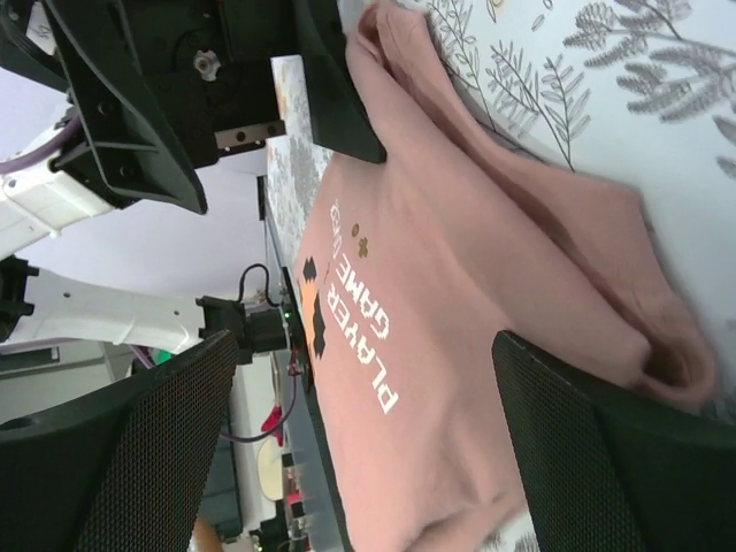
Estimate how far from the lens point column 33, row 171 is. 32.1 cm
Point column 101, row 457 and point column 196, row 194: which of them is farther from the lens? point column 196, row 194
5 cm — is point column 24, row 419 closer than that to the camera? no
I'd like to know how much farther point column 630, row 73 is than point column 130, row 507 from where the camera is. 2.2 cm
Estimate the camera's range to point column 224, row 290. 99.8 cm
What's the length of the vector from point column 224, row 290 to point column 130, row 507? 95.6 cm
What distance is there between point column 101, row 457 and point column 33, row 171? 33.4 cm
